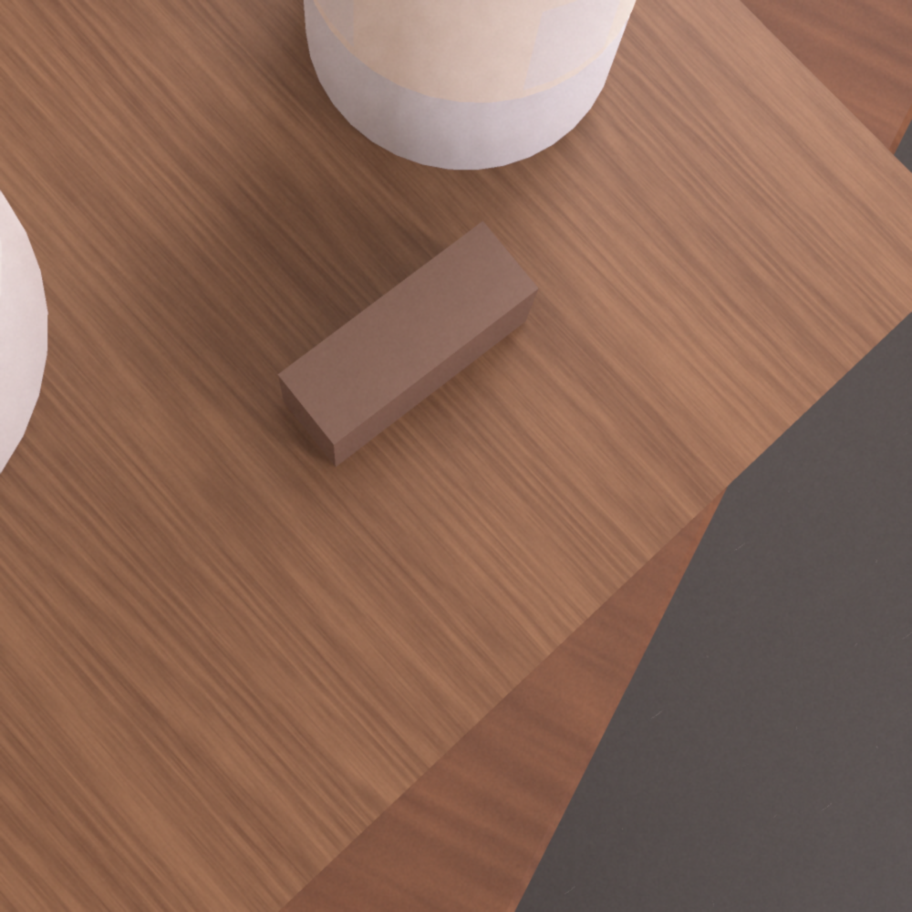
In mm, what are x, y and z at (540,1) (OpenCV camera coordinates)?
(16, -85, 295)

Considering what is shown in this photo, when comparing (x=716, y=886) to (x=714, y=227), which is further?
(x=716, y=886)

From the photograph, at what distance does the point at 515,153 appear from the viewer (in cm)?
37.3

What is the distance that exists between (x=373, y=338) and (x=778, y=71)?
128 millimetres

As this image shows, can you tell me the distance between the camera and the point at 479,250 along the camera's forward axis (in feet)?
1.14

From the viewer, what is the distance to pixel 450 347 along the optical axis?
0.34 meters

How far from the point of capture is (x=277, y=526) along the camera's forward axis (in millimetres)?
359

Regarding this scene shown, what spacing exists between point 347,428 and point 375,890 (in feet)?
0.33

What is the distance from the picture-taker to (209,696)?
35.1cm

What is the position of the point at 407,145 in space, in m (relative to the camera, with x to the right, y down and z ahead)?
(-0.011, -0.073, 0.369)

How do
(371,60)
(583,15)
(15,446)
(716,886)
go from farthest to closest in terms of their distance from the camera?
(716,886)
(15,446)
(371,60)
(583,15)

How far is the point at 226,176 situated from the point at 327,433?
7.7 centimetres

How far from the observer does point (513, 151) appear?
1.218 feet

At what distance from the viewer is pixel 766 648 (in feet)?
4.27

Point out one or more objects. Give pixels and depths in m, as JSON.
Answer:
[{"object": "block", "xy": [408, 343], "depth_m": 0.341}]

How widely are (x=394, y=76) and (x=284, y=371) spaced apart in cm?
6.7

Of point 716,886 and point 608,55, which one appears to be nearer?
point 608,55

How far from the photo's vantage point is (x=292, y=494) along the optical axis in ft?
1.18
